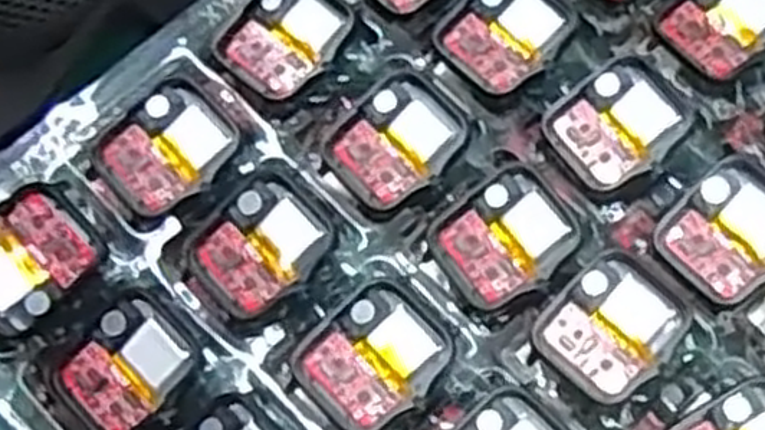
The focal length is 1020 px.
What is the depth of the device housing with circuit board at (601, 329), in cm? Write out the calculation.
Edges: (656, 280), (566, 378)
Physical size ≈ 4.0 cm
Size in the image = √((656 - 566)² + (378 - 280)²) = 133 px
Distance = focal length · physical size / size in the image = 1020 · 4.0 / 133 = 30.7 cm
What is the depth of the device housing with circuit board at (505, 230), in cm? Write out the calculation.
Edges: (454, 292), (562, 202)
Physical size ≈ 4.5 cm
Size in the image = √((562 - 454)² + (292 - 202)²) = 141 px
Distance = focal length · physical size / size in the image = 1020 · 4.5 / 141 = 32.6 cm
